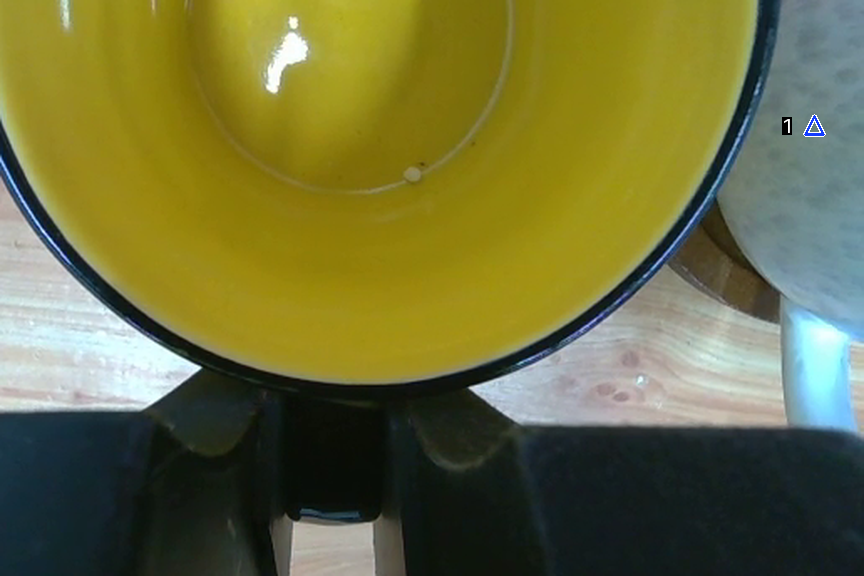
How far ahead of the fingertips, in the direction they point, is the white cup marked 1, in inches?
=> Roughly 0.2 in.
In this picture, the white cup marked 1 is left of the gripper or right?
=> Right, judging by the image.
